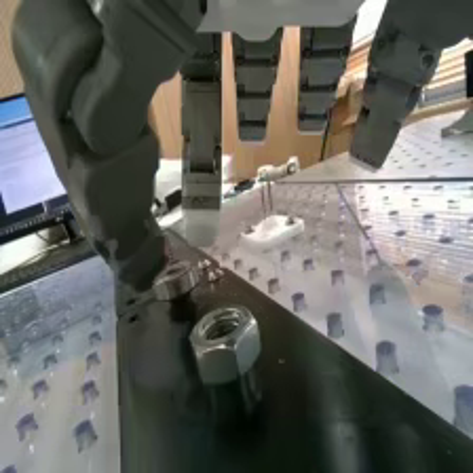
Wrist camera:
To grasp the hex nut, what opening width is needed?
2 cm
Estimate the camera's range to the bearing.
14 cm
How far is the hex nut from me, looking through this camera?
8 cm
